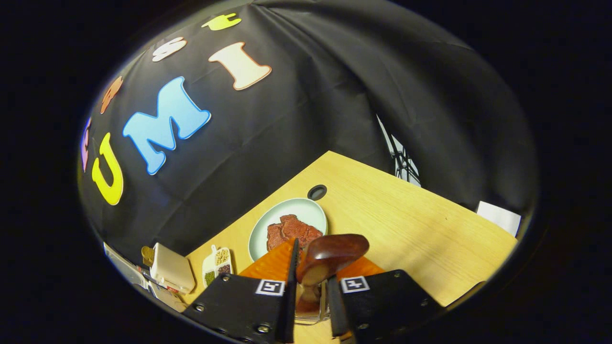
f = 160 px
Along the viewing direction, how far away is the spot at <205, 118>? A rough figure will do. Say it as you would aloud. Answer: forty-one centimetres
Along the viewing direction, how far away is the spot at <251, 170>? A rough figure will do. Say it as you would aloud. Answer: fifty-seven centimetres
Along the viewing direction, how far away is the spot at <201, 204>? A rough figure will do. Say it as you would aloud. Answer: fifty-three centimetres
Along the viewing direction, how far away is the spot at <320, 252>? A rough figure will do. Say it as you would aloud. Answer: six centimetres
